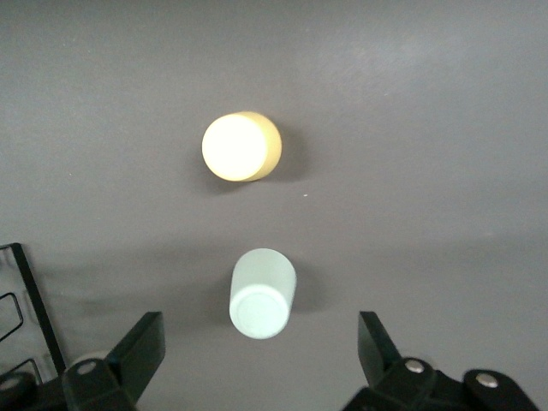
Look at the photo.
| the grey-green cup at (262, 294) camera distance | 12.0 inches |
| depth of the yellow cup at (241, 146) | 11.1 inches |
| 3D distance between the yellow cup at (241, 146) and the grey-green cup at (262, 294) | 5.3 inches |
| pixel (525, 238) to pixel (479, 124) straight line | 5.8 inches |
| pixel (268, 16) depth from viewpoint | 13.5 inches |
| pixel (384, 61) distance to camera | 13.8 inches |
